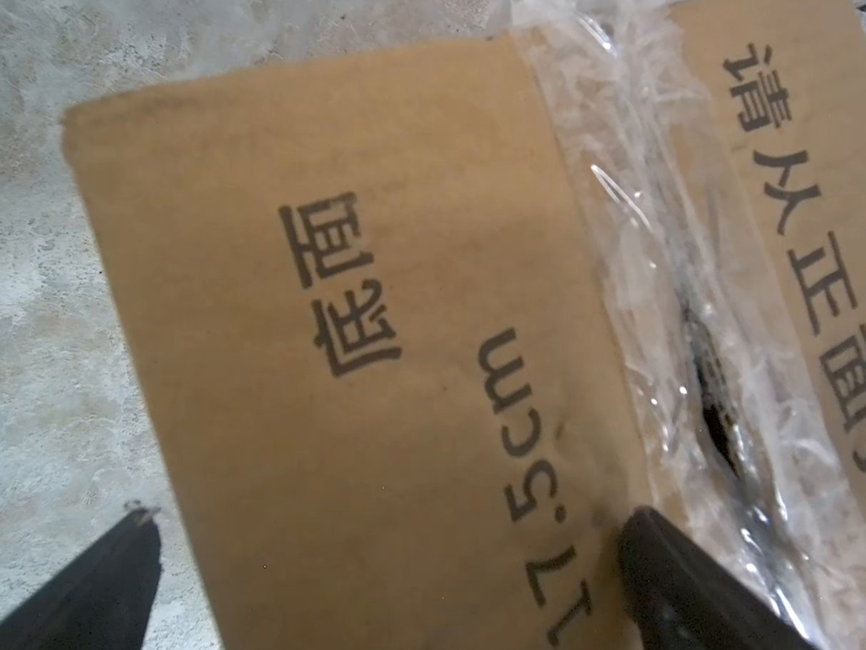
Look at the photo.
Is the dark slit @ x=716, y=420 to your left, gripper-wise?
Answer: No.
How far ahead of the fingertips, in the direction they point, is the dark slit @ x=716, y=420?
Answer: Around 0.012 m forward.
